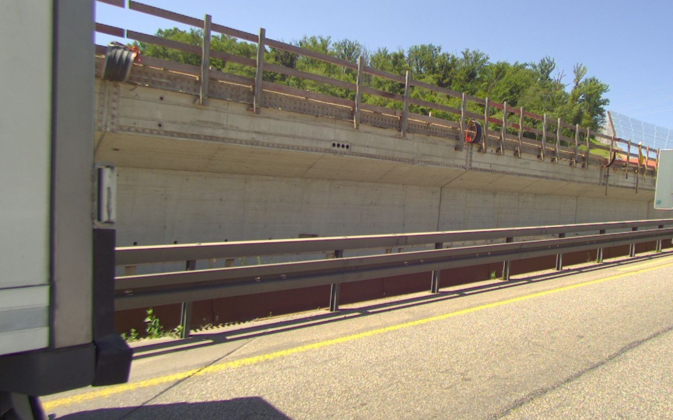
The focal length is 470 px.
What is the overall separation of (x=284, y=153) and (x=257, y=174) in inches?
39.1

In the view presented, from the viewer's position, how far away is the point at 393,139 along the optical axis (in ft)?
40.8

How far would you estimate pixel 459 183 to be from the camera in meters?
15.5

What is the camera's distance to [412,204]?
47.6 feet

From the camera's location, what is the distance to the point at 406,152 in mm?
12755

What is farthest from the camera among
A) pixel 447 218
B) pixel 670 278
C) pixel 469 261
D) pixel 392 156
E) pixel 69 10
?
pixel 447 218

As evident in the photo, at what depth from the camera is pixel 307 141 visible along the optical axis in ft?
35.6

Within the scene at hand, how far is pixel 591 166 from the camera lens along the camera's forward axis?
1934cm

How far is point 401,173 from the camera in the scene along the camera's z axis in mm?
13425

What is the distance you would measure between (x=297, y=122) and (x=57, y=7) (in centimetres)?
947

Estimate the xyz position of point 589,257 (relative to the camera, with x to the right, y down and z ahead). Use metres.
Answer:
(6.71, 1.20, 12.15)

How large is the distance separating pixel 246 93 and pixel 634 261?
384 inches

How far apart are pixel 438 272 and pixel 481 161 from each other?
7279mm

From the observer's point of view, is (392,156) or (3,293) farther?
(392,156)

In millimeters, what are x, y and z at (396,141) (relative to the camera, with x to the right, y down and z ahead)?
(1586, -1743, 12486)

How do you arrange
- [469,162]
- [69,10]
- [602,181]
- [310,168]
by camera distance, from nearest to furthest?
[69,10] < [310,168] < [469,162] < [602,181]

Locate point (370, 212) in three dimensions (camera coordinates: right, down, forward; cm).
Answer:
(98, 5, 1348)

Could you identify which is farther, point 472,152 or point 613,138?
point 613,138

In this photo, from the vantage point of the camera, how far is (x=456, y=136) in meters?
14.0

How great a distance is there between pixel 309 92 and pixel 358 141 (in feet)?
5.96

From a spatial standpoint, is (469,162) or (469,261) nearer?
(469,261)

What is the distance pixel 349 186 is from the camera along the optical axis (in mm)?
12947

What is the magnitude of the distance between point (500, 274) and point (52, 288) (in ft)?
27.9
